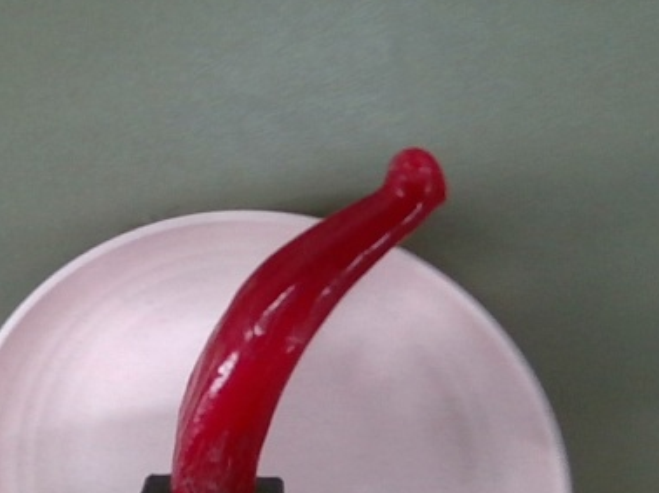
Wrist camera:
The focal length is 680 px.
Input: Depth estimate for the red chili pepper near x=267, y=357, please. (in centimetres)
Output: 13.9 cm
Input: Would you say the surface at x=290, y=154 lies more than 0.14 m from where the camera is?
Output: Yes
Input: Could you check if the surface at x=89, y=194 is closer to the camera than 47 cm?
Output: Yes
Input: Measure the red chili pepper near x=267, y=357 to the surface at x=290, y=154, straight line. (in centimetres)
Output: 9.4 cm
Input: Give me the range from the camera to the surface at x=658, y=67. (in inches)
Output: 8.5 in
